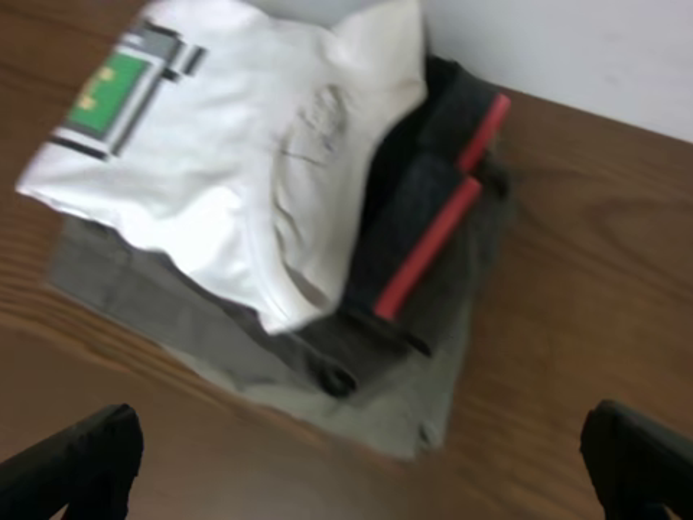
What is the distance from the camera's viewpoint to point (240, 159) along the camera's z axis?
291 mm

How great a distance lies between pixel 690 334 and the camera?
0.367 m

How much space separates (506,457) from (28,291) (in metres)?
0.398

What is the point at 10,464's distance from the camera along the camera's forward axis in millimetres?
67

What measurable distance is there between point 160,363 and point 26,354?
0.347 feet

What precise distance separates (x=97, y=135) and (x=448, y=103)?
240 millimetres

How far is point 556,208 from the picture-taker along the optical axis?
15.83 inches

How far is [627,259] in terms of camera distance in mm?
387

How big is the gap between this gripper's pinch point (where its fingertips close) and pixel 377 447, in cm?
24.1

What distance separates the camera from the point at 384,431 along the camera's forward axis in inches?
12.39

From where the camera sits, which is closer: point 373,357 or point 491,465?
point 373,357

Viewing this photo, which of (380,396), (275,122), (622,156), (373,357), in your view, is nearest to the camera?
(373,357)

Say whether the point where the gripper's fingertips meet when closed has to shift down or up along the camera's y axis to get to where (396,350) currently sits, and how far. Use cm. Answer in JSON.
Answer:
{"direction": "down", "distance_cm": 2.2}

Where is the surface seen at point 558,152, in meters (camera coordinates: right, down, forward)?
(0.193, -0.098, 0.418)

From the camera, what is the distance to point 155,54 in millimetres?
337

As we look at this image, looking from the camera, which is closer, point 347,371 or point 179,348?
point 347,371

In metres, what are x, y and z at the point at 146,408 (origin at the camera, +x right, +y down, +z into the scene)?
(-0.150, 0.112, 0.358)

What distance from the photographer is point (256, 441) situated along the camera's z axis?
1.144ft

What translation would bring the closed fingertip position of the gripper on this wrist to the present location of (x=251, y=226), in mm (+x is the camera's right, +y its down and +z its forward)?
(-58, -54, 181)

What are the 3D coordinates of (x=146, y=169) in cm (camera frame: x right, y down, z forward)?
(-12.7, -5.8, 30.4)

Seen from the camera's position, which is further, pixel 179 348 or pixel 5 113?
pixel 5 113

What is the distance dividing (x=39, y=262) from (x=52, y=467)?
1.274ft

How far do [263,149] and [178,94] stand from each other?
0.083 meters

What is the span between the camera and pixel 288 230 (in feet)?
0.904

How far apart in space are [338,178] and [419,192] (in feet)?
0.187

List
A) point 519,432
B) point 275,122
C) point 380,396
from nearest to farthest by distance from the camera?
1. point 275,122
2. point 380,396
3. point 519,432

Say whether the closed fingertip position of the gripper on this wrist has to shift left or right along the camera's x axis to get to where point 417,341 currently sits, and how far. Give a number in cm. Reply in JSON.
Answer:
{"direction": "right", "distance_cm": 4.2}
